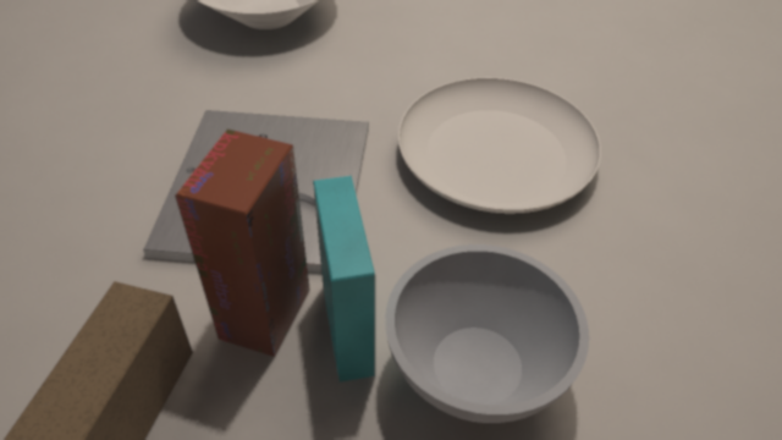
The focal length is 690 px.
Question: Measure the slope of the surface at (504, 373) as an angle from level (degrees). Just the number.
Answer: 0

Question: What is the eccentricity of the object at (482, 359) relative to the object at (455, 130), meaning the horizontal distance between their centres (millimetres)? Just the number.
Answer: 183

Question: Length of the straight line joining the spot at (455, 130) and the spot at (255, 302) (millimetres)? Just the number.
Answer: 235

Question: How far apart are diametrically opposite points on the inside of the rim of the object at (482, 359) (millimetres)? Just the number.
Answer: 93

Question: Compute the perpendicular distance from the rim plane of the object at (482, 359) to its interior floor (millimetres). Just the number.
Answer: 42

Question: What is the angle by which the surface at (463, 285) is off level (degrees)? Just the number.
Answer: 61

